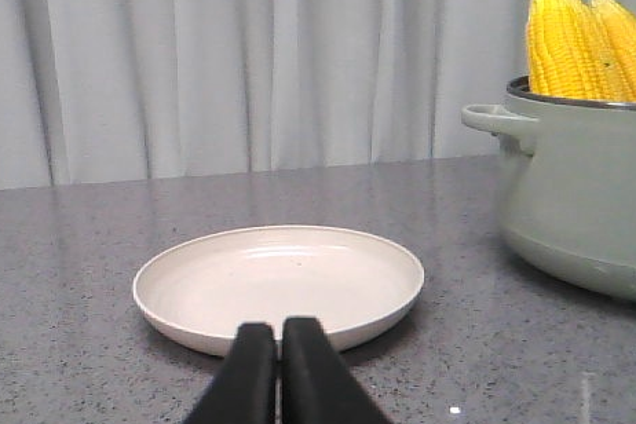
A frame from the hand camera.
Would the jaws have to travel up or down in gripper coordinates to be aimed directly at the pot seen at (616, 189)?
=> down
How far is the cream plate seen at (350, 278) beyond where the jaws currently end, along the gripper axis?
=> about 338 mm
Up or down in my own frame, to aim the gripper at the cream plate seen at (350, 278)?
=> down
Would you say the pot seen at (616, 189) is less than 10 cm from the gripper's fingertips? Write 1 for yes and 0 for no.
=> 0
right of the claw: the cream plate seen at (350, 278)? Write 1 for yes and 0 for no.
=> 1
